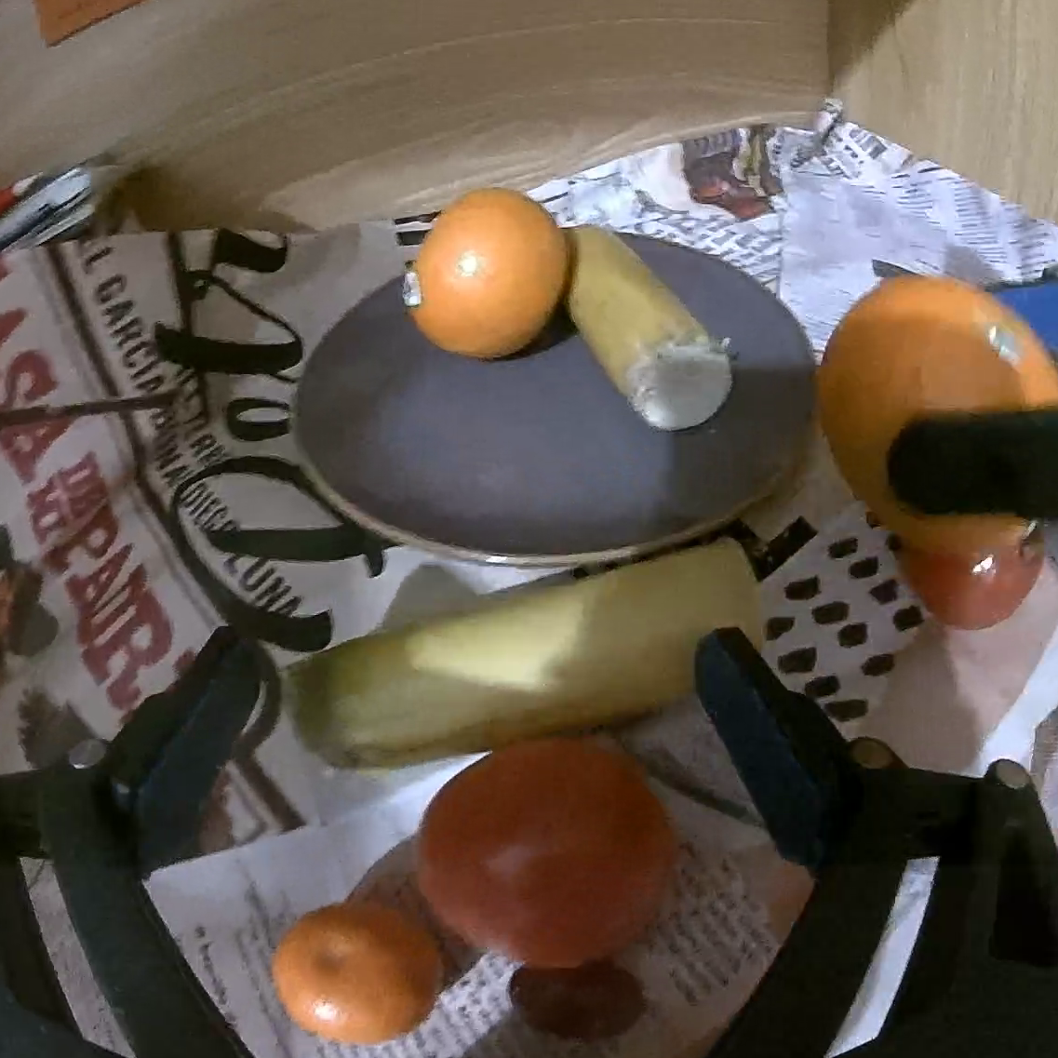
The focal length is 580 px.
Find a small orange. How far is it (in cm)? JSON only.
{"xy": [486, 280], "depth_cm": 18.7}
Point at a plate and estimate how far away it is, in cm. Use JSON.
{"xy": [512, 461], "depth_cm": 18.9}
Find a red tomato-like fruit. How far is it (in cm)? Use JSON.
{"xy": [548, 847], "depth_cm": 8.0}
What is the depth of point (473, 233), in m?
0.19
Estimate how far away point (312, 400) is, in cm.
21.0
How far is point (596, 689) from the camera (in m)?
0.11
